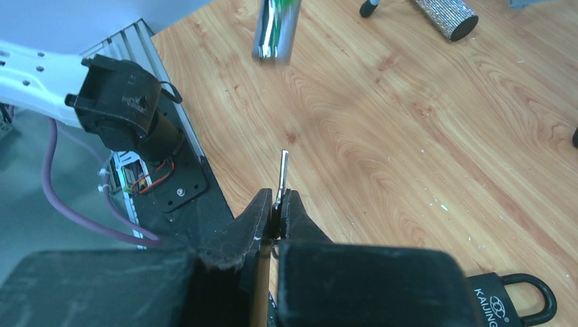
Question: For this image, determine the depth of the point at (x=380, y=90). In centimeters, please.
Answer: About 39.2 centimeters.

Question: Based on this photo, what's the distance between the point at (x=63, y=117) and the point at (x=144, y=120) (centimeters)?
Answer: About 7.8 centimeters.

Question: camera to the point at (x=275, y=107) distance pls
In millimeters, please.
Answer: About 419 millimeters.

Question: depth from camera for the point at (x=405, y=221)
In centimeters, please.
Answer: About 32.0 centimeters.

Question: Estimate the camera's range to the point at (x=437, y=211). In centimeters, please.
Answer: About 31.7 centimeters.

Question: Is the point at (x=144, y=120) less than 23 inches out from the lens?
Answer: Yes.

